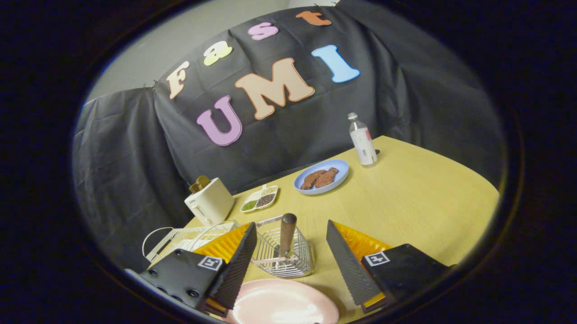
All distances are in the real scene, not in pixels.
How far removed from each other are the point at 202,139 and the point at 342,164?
848mm

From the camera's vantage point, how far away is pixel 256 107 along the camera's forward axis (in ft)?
2.367

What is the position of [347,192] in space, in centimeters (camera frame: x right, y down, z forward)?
(14.3, 7.5, 36.1)

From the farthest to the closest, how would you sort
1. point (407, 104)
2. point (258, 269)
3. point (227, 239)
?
point (407, 104)
point (258, 269)
point (227, 239)

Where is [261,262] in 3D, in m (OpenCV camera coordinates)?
(-0.043, 0.152, 0.164)

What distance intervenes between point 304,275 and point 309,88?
819 mm

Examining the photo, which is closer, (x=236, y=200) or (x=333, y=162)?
(x=333, y=162)

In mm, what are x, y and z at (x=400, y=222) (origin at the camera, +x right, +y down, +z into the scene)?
(195, 113, 197)

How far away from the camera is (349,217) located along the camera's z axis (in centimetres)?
27.8

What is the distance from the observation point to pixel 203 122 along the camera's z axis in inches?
30.60

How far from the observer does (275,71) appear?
2.062 feet

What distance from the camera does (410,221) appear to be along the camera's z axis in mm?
183

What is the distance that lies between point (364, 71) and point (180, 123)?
3.934 feet

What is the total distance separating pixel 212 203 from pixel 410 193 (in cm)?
62.9

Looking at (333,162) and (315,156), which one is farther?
(315,156)

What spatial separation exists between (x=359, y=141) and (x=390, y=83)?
0.539 m

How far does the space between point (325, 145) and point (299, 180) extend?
1.026 feet

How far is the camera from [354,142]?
414 mm

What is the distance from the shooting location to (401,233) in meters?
0.174

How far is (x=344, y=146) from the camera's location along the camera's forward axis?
0.712 m

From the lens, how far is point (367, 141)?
0.388 metres

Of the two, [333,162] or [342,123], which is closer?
[333,162]

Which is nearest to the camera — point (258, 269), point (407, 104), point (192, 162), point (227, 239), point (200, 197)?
point (227, 239)
